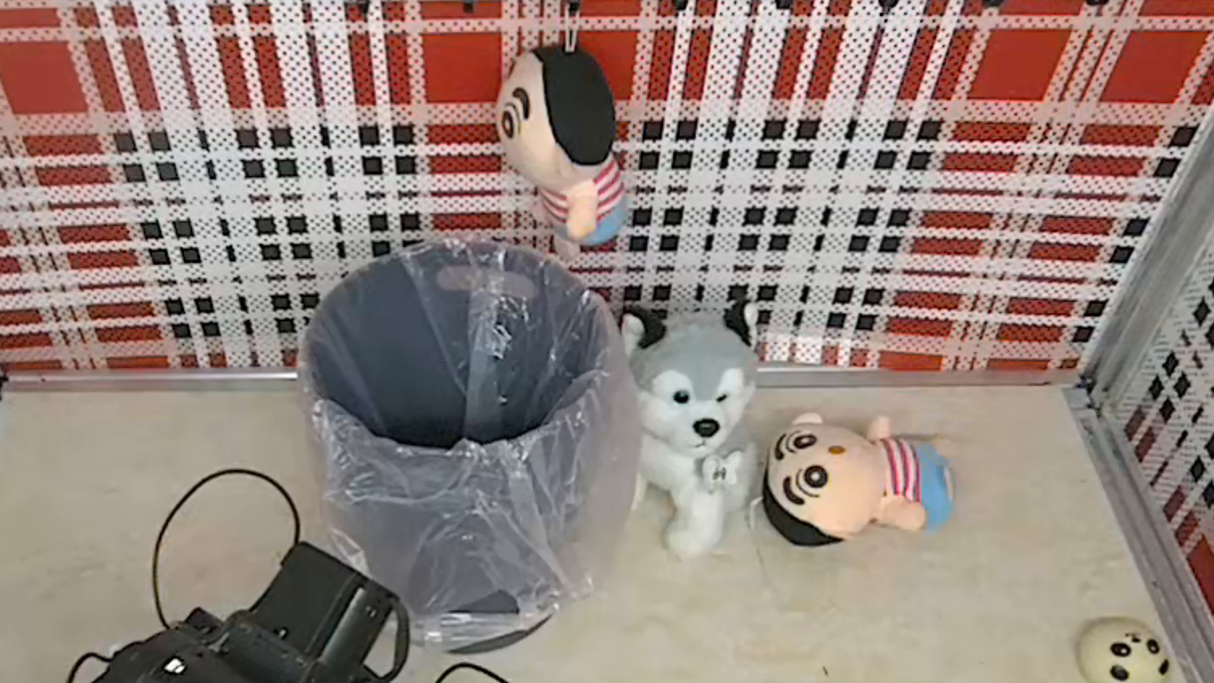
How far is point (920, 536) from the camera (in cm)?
106.9
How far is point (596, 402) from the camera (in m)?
0.835
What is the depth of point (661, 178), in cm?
111.7
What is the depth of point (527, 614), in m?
0.945
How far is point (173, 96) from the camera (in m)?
1.028
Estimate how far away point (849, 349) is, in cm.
127.1
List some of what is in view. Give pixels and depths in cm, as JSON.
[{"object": "grey bin with plastic liner", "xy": [472, 409], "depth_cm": 99.0}, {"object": "hanging cartoon boy doll", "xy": [560, 115], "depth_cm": 92.1}, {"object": "lying cartoon boy doll", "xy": [827, 483], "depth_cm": 104.2}, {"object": "husky plush toy", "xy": [696, 375], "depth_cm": 97.0}, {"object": "cream panda face ball", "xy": [1121, 661], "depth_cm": 98.0}]
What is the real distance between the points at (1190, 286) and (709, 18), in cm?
55.0
